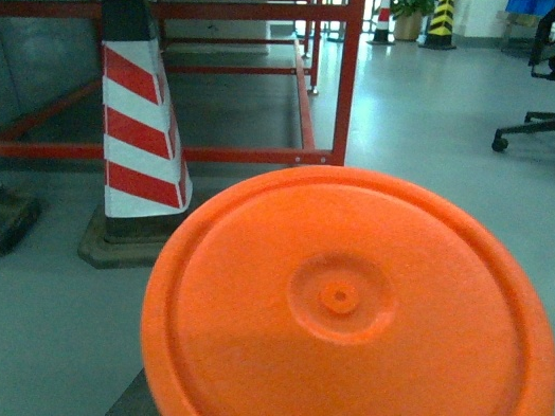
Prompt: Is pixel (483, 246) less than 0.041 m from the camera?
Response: no

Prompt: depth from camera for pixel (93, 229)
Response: approximately 1.140 m

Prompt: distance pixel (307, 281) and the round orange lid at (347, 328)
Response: approximately 0.009 m

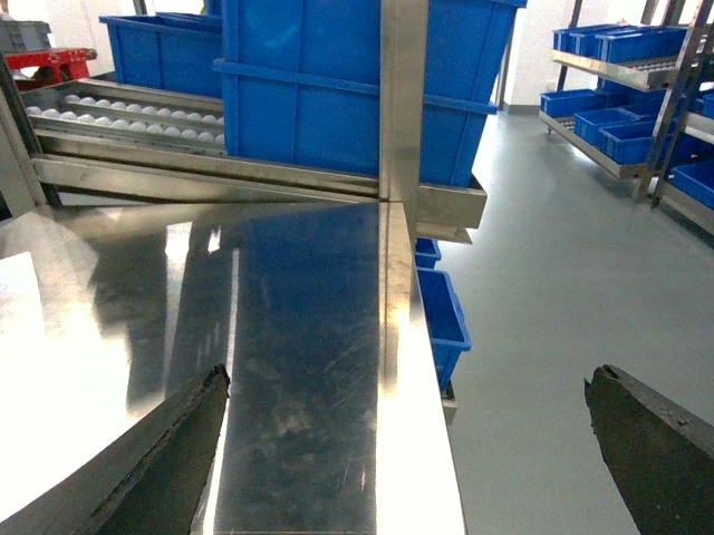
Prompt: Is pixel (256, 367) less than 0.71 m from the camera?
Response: yes

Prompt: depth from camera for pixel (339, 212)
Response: approximately 0.715 m

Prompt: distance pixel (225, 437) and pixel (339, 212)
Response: approximately 0.450 m

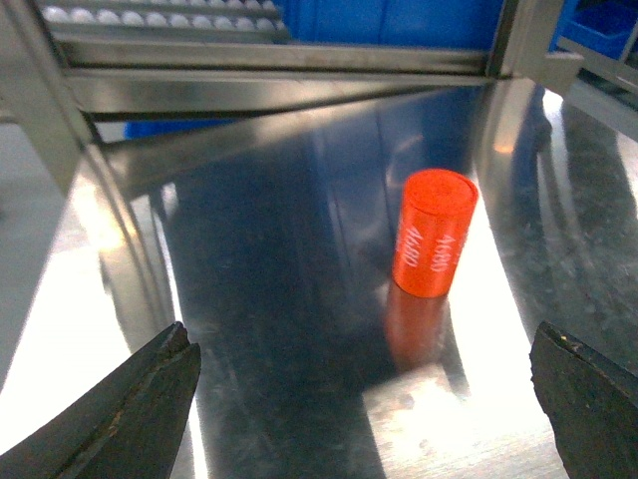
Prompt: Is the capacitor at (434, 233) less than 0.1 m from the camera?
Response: no

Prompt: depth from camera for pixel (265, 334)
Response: approximately 0.276 m

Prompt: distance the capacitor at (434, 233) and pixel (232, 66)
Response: approximately 0.400 m

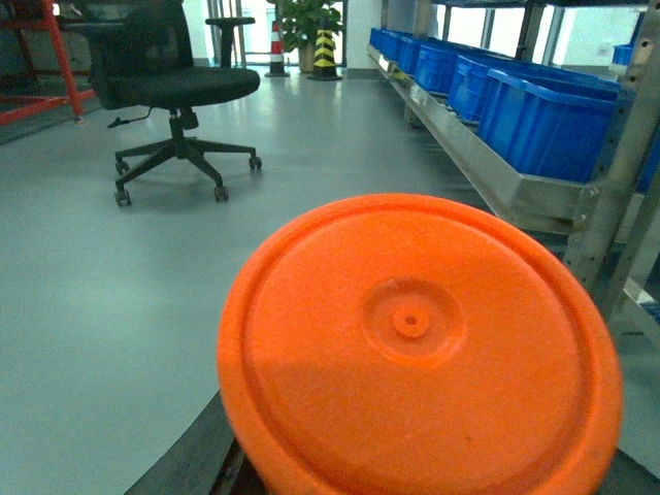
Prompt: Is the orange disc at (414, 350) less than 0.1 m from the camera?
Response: yes

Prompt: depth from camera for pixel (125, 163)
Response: approximately 1.839 m

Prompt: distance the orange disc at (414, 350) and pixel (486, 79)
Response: approximately 1.286 m

